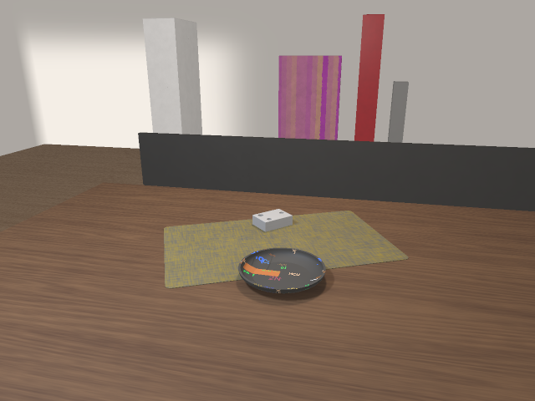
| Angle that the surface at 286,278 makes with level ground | 0 degrees |
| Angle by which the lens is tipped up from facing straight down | 71 degrees |
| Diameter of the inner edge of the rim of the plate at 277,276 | 0.153 metres |
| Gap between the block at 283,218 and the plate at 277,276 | 0.131 metres |
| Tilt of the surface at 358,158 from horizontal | 90 degrees |
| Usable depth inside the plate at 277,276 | 0.019 metres |
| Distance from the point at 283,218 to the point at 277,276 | 0.246 metres |
